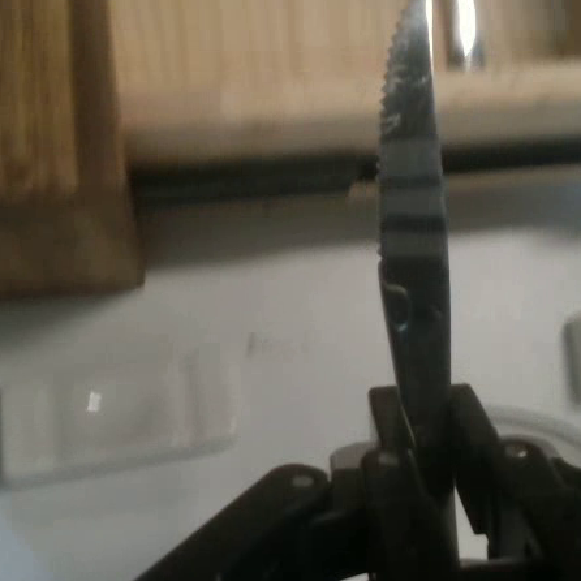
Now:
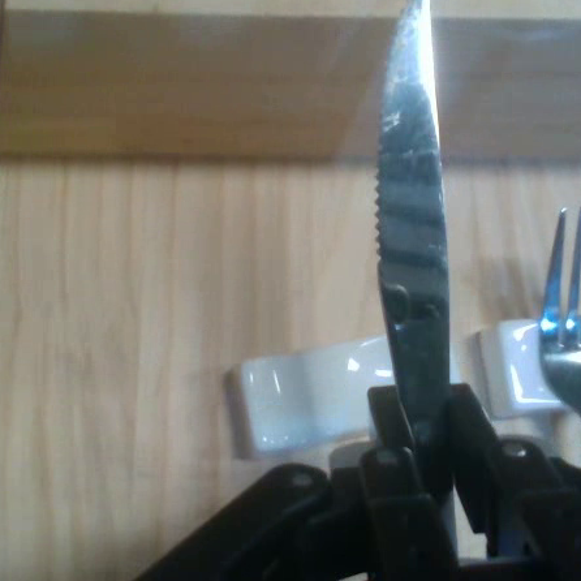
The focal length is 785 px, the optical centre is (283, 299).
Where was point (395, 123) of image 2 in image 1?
moved
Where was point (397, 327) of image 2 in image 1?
moved
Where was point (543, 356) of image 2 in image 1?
out of view
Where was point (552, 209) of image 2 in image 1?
out of view
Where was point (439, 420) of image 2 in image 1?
moved
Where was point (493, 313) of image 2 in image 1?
out of view
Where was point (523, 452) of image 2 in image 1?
on the gripper
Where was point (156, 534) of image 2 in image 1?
out of view
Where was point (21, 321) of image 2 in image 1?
out of view
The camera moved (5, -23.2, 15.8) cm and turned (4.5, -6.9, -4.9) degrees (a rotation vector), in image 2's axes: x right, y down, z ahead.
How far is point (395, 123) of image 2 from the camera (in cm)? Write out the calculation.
Same point in image 1: it moved, so can't triangulate
Depth by eye ≈ 16.4 cm
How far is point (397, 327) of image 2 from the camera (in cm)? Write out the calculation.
Same point in image 1: it moved, so can't triangulate
Depth by eye ≈ 16.8 cm
